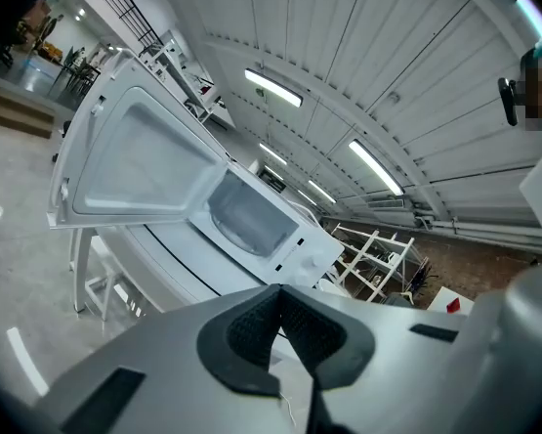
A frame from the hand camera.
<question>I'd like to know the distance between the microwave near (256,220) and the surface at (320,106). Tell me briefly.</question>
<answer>Roughly 252.7cm.</answer>
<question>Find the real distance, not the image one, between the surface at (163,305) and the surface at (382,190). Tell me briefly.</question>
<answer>They're about 360.7cm apart.</answer>
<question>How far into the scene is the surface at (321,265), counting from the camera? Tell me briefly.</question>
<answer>Around 35.7cm.</answer>
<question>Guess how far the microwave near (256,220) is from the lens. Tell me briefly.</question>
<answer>44.0cm.</answer>
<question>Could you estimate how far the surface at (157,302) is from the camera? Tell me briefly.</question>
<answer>Maybe 31.3cm.</answer>
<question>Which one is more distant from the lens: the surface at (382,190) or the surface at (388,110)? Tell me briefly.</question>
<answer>I'd go with the surface at (382,190).</answer>
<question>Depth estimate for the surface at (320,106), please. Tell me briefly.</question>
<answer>Somewhere near 197.9cm.</answer>
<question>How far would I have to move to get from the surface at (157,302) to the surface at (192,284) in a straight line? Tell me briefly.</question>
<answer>About 20.1cm.</answer>
